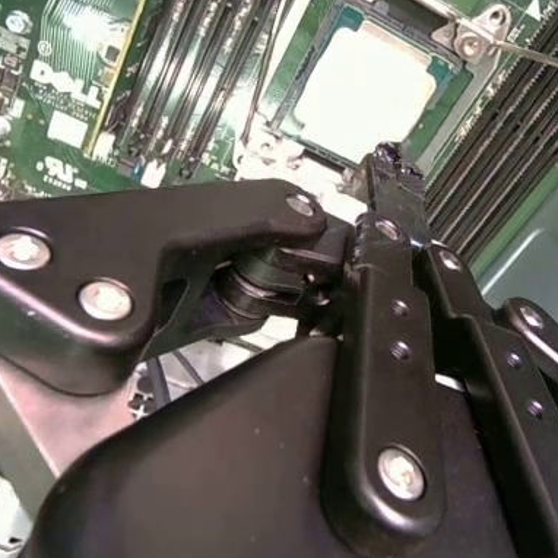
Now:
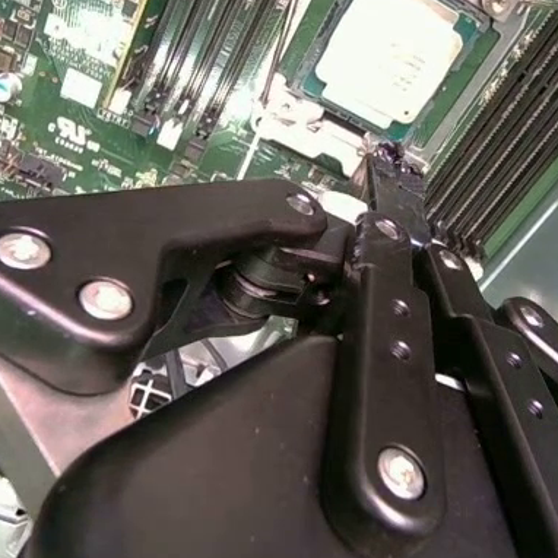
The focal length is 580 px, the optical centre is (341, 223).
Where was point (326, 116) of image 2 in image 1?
[305, 154]
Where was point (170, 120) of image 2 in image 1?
[153, 161]
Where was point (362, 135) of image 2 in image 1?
[342, 171]
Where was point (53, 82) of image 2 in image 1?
[40, 124]
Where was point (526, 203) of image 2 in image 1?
[504, 234]
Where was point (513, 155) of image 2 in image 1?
[490, 189]
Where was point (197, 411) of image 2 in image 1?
on the gripper
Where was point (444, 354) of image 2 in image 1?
on the gripper
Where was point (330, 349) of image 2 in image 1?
on the gripper
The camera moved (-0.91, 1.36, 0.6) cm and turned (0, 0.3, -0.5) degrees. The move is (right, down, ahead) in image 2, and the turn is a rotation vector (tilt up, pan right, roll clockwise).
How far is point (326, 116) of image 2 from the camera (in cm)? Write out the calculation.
Match in image 1: (305, 154)
Lens distortion: small
Without the rotation = (305, 154) rotated by (0, -0.3, 0.5) degrees = (303, 154)
Parallax in y = 154 − 116 = 38 px
Pixels from centre = 154 − 223 = -69 px
Depth = (focal length × move down − pixels from centre × move ahead) / parallax = (580 × 1.36 − (-69) × 0.6) / 38 = (788.8 − (-41.4)) / 38 = 830.2 / 38 = 21.8 cm
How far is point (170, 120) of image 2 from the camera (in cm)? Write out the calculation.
Match in image 1: (153, 161)
Lens distortion: small
Without the rotation = (153, 161) rotated by (0, -0.3, 0.5) degrees = (150, 159)
Parallax in y = 159 − 120 = 39 px
Pixels from centre = 159 − 223 = -64 px
Depth = (focal length × move down − pixels from centre × move ahead) / parallax = (580 × 1.36 − (-64) × 0.6) / 39 = (788.8 − (-38.4)) / 39 = 827.2 / 39 = 21.2 cm
